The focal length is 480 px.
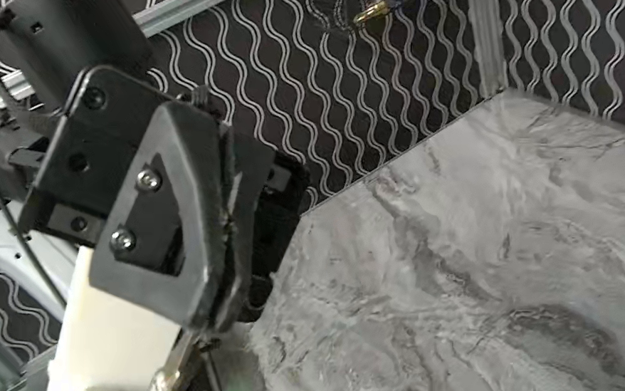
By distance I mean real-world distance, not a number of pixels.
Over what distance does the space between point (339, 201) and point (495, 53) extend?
17.49 inches

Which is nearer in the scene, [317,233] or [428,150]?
[317,233]

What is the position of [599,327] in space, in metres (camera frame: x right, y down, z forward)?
(0.315, 0.133, 0.540)

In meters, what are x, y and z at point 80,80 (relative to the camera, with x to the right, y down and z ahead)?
(-0.080, -0.038, 0.162)

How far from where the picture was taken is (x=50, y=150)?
0.556ft

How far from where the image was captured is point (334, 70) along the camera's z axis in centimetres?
84.3

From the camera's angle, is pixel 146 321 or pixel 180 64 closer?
pixel 146 321

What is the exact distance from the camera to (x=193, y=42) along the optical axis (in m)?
0.714

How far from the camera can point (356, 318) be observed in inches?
25.97

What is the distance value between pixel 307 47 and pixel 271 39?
0.067 meters

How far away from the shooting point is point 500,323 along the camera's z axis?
22.94 inches

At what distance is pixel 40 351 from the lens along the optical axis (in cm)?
80.4

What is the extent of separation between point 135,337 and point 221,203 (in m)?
0.090

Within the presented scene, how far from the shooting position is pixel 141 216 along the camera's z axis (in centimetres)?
16.3

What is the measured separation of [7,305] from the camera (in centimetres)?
75.0

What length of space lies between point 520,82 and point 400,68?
26.3cm

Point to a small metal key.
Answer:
(176,371)

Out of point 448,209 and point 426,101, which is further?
point 426,101
